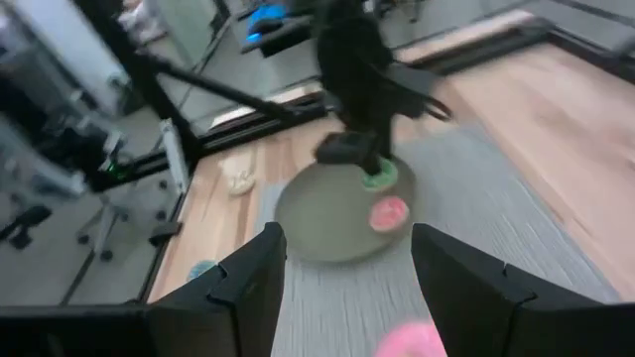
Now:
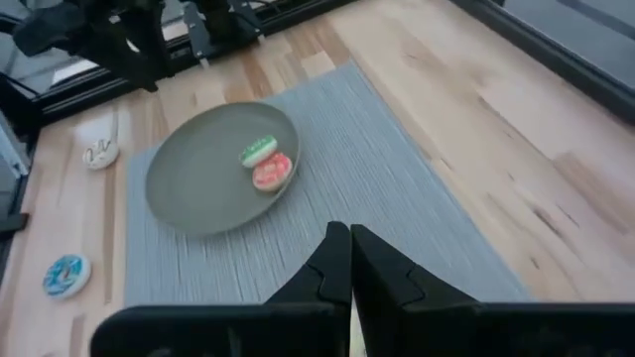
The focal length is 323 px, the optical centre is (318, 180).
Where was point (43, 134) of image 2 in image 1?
[200, 163]
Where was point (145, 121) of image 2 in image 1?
[278, 159]
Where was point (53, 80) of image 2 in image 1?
[212, 124]
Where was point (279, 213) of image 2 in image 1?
[391, 253]
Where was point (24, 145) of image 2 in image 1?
[187, 169]
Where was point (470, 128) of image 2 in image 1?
[616, 193]
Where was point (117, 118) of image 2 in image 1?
[256, 156]
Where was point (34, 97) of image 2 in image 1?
[198, 136]
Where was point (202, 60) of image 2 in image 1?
[331, 113]
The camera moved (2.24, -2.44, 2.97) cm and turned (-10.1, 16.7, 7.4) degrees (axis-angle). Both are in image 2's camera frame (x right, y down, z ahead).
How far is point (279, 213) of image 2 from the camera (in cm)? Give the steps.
In image 1: (391, 253)
Lens distortion: small
Without the rotation = (391, 253) rotated by (10.1, -16.7, -7.4) degrees = (300, 190)
Parallax in y = 190 - 213 = -23 px
Pixels from centre = 190 - 180 = 10 px
Depth = (focal length · move down - pixels from centre · move ahead) / parallax = (323 · (-2.44) - 10 · 2.97) / (-23) = (-788.12 - 29.7) / (-23) = -817.82 / (-23) = 35.6 cm
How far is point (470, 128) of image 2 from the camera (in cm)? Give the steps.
In image 1: (616, 193)
Lens distortion: small
Without the rotation = (616, 193) rotated by (10.1, -16.7, -7.4) degrees = (475, 112)
Parallax in y = 112 - 128 = -16 px
Pixels from centre = 112 - 180 = -68 px
Depth = (focal length · move down - pixels from centre · move ahead) / parallax = (323 · (-2.44) - (-68) · 2.97) / (-16) = (-788.12 - (-201.96)) / (-16) = -586.16 / (-16) = 36.6 cm
